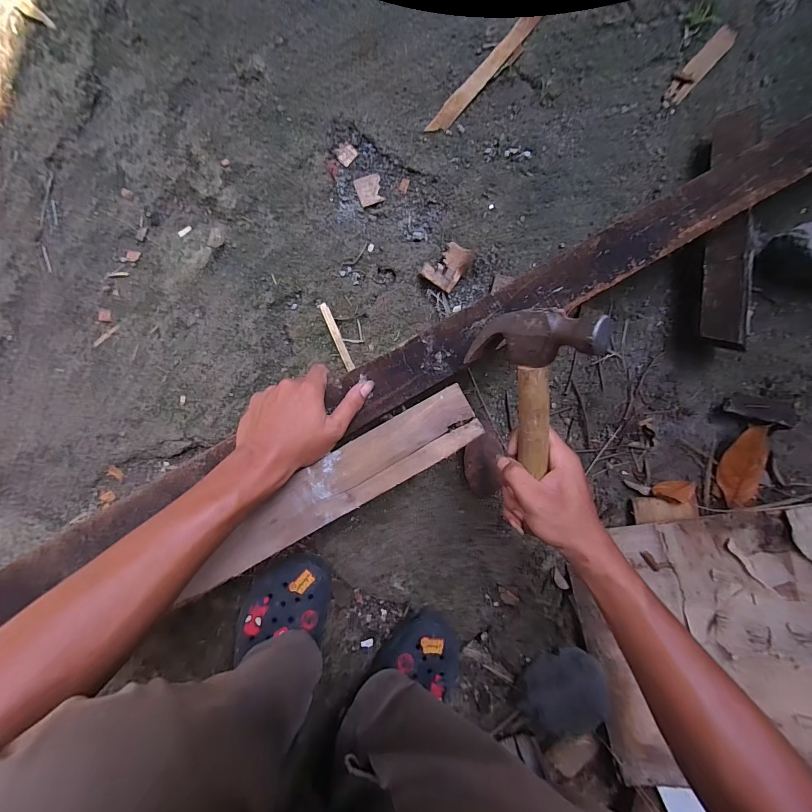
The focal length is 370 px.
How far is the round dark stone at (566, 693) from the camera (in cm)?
49.0
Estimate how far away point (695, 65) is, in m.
0.514
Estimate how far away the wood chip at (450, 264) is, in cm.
49.4
